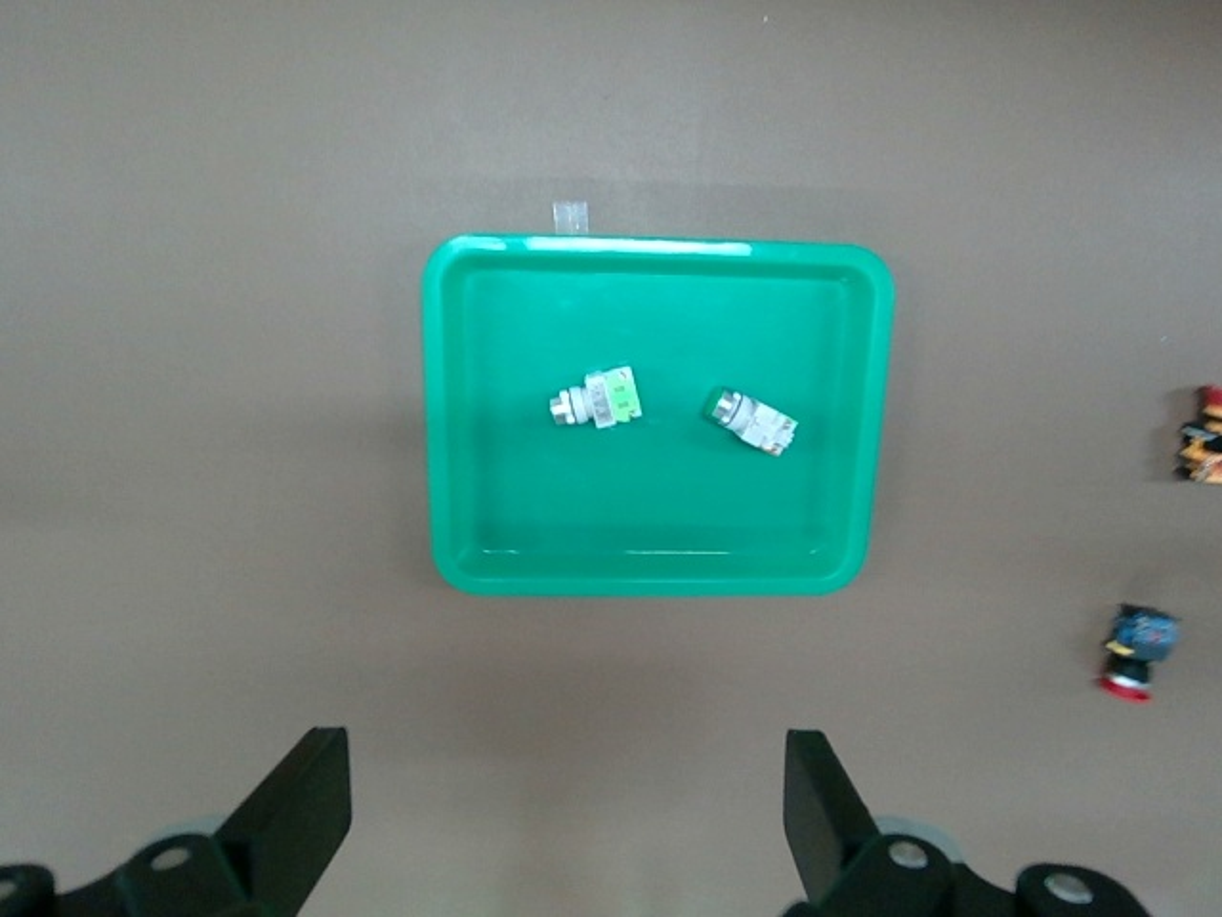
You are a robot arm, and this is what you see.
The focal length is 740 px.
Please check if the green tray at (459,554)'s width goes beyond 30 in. no
